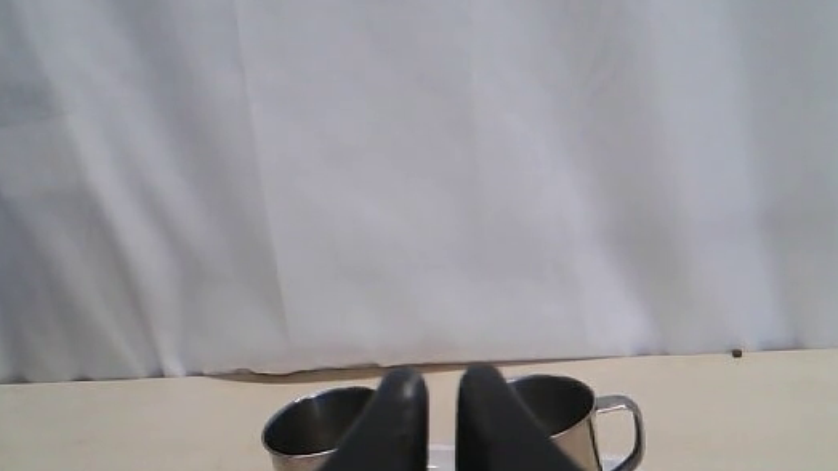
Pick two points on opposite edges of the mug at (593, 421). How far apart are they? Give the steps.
Physical span: about 7.9 cm
Opposite edges: (542, 374), (638, 463)
Span in pixels = sqrt((638 - 542)^2 + (463 - 374)^2) = 131 px
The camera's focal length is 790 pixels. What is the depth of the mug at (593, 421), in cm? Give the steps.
Distance = focal length * physical span / span in pixels = 790 * 7.9 / 131 = 47.6 cm
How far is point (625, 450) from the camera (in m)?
0.551
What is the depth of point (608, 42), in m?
0.609
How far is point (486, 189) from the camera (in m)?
0.671
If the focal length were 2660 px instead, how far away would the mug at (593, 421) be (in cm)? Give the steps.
Distance = focal length * physical span / span in pixels = 2660 * 7.9 / 131 = 160.4 cm
